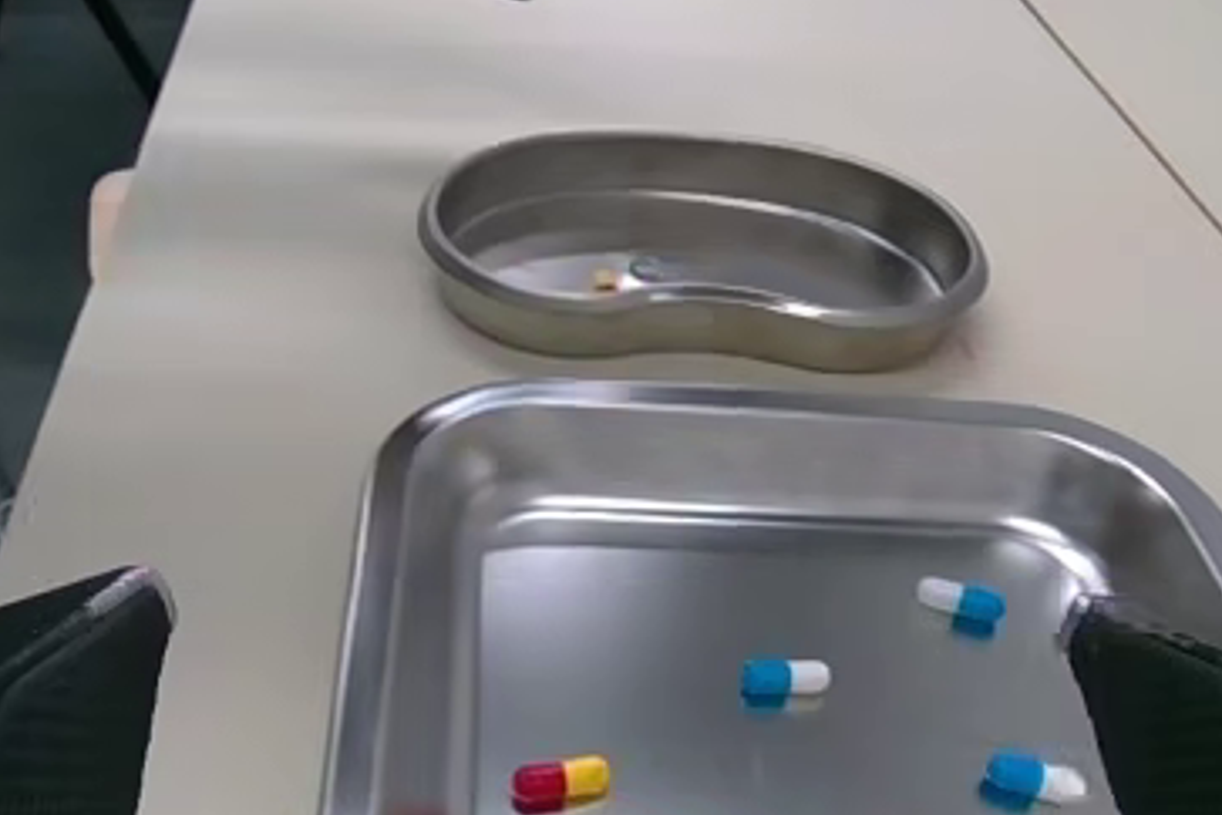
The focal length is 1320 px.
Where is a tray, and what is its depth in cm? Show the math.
Position in the image: (570, 240)
Edges: (421, 235), (985, 265)
Size in the image = sqrt((985 - 421)**2 + (265 - 235)**2) = 565 px
True size ~ 17.2 cm
Distance = focal length * true size / size in the image = 1320 * 17.2 / 565 = 40.2 cm
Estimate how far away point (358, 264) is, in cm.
42.6
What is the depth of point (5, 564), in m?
0.318
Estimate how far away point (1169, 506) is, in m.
0.319
